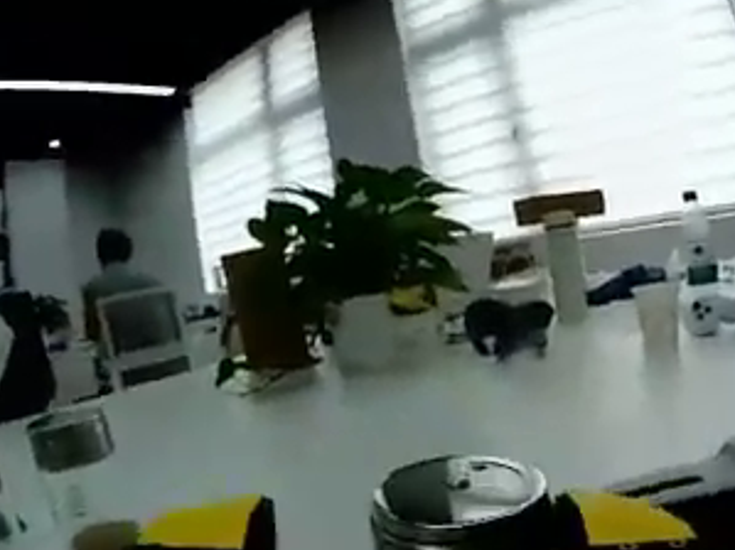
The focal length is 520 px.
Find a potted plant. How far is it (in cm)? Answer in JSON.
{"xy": [357, 241], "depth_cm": 84.5}
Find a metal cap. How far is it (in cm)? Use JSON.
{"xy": [72, 438], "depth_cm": 23.0}
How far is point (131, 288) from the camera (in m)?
2.352
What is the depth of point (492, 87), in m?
2.432
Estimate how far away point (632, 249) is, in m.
2.103
